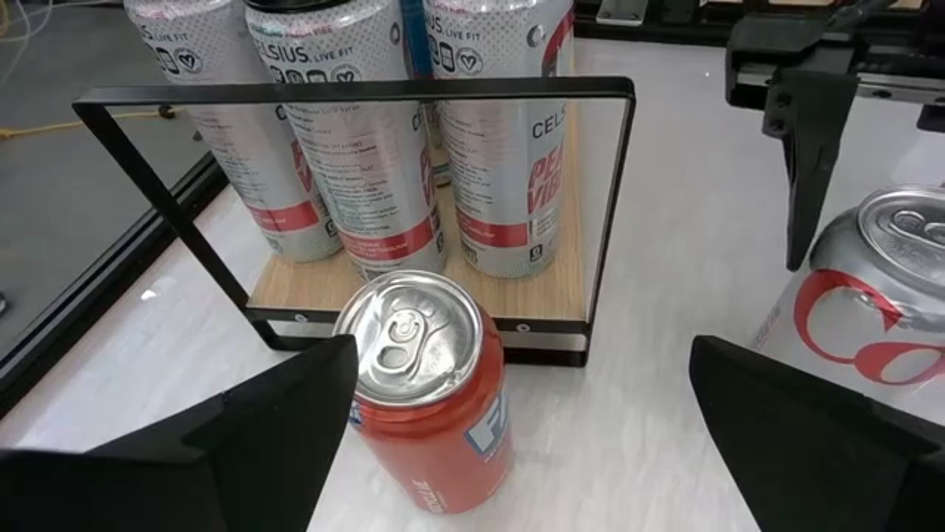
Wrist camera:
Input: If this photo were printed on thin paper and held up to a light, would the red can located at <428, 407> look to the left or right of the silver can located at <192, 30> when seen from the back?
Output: left
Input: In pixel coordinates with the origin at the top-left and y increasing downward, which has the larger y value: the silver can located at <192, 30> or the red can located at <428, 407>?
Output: the red can
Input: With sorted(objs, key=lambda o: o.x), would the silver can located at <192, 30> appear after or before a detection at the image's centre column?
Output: before
